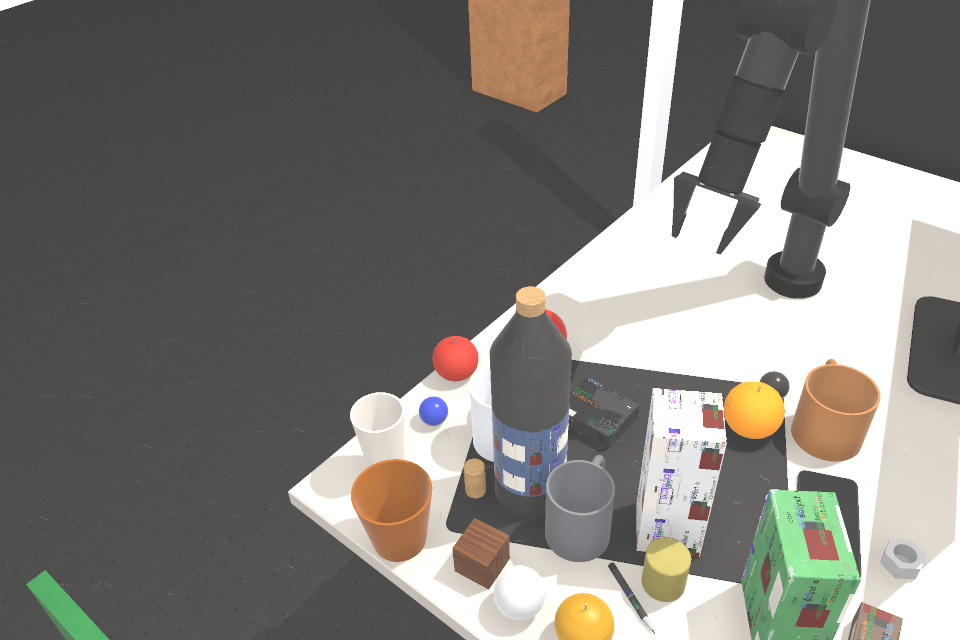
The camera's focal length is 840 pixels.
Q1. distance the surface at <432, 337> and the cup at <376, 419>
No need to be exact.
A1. Approx. 130 cm

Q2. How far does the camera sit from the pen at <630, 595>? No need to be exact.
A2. Approx. 93 cm

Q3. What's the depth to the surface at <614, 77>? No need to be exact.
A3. Approx. 355 cm

